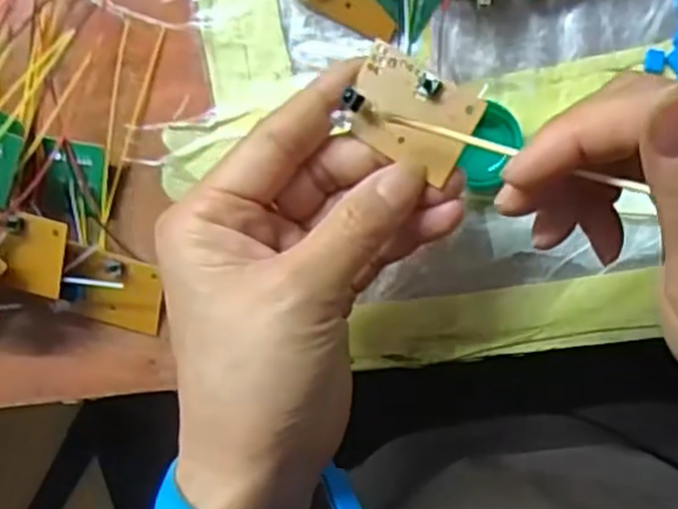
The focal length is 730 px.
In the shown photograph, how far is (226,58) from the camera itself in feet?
1.072

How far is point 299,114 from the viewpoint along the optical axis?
9.80 inches

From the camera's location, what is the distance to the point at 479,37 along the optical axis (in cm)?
30.7

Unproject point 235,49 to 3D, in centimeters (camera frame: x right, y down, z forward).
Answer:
(-3.8, -7.9, 32.6)

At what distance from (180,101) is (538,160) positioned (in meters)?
0.183

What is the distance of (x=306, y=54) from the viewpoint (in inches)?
12.64

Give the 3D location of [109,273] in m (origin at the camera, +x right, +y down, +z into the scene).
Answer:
(-0.091, 0.011, 0.324)

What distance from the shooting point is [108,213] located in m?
0.333

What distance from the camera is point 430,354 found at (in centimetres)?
30.7

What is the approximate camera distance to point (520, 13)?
306 millimetres

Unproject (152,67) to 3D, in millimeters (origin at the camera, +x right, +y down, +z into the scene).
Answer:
(-72, -72, 333)

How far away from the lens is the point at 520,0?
0.306 metres

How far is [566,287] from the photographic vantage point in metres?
0.292
